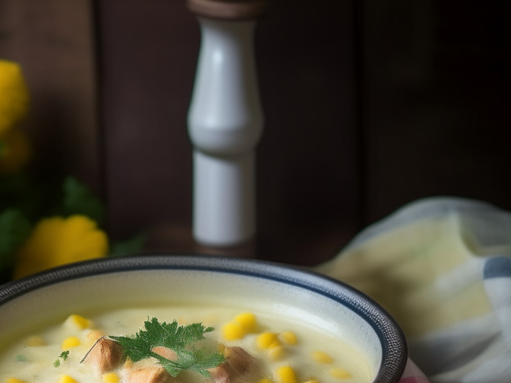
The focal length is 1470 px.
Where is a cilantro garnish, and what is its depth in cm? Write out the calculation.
Pixel: (171, 343)
Edge pixels: (110, 336), (224, 356)
Span in pixels = sqrt((224 - 110)^2 + (356 - 336)^2) = 116 px
Real span: about 5.5 cm
Distance from the camera = focal length * real span / span in pixels = 1470 * 5.5 / 116 = 69.7 cm
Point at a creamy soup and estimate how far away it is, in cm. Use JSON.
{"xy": [173, 373], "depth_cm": 66.6}
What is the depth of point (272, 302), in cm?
75.4
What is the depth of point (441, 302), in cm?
79.1
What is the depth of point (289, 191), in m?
0.92
